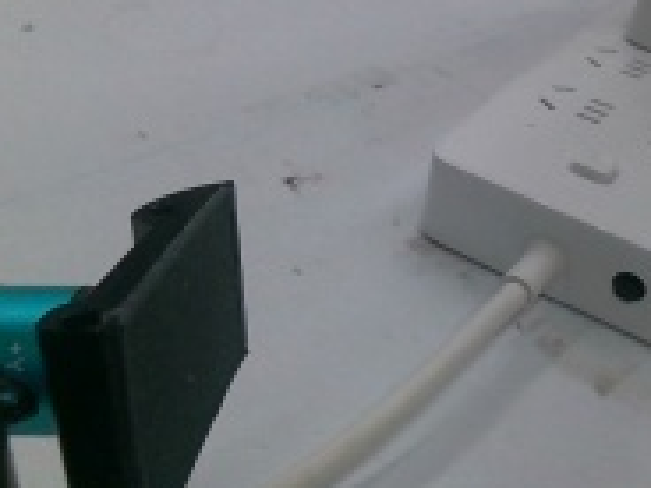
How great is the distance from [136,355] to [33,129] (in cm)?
21.8

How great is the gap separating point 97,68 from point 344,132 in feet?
0.339

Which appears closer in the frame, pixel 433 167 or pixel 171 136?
pixel 433 167

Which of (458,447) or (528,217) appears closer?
(458,447)

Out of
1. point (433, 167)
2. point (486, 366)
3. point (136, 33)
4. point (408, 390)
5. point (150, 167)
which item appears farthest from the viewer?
point (136, 33)

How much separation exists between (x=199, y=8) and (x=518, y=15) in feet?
0.508

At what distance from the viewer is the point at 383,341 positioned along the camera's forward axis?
0.202 meters

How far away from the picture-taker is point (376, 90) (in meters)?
0.308

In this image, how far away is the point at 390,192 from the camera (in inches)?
10.00

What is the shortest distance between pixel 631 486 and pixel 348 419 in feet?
0.220

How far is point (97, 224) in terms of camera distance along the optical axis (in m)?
0.236

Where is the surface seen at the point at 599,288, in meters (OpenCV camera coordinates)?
(0.075, 0.012, 0.202)

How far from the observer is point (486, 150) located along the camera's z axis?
8.69 inches

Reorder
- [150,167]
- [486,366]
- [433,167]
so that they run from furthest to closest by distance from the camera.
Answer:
[150,167], [433,167], [486,366]

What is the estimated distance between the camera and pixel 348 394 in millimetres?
189

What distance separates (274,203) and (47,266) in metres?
0.068

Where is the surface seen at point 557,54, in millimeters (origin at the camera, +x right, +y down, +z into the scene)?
(86, -70, 274)

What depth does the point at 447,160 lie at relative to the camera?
0.710 feet

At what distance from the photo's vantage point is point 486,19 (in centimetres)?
36.8

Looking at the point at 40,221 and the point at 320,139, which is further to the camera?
the point at 320,139

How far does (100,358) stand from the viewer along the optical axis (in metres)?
0.076

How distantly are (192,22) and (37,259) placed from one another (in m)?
0.162

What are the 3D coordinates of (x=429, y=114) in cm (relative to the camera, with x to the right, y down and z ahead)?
(4.1, -5.0, 29.5)
